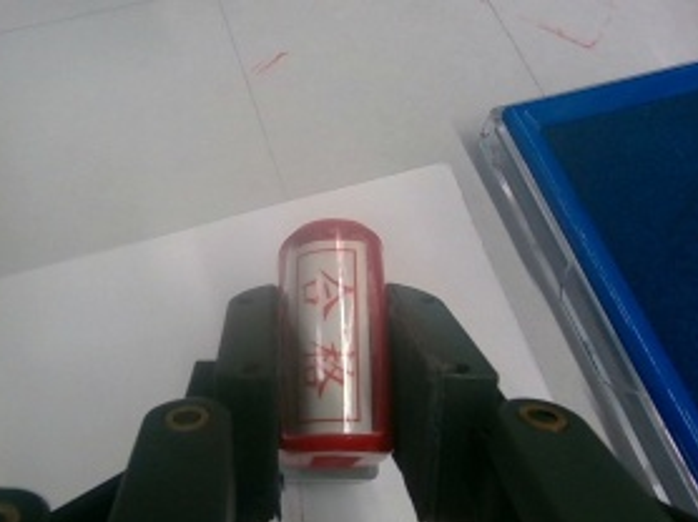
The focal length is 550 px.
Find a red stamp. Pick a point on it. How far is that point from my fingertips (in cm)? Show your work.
Where the fingertips would meet: pixel (325, 342), depth ~ 11.2 cm
Red stamp: pixel (330, 345), depth ~ 9.3 cm
Forward = object depth - fingertip depth = 9.3 - 11.2 = -1.9 cm
Right of the fingertips ~ -0.1 cm
Down from the fingertips ~ -0.1 cm
Total distance = sqrt(forward**2 + right**2 + down**2) = sqrt((-1.9)**2 + (-0.1)**2 + (-0.1)**2) = 1.9 cm
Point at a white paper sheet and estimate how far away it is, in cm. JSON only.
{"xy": [91, 365], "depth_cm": 14.1}
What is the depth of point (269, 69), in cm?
18.2
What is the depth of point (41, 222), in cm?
16.2
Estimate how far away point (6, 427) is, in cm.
13.5
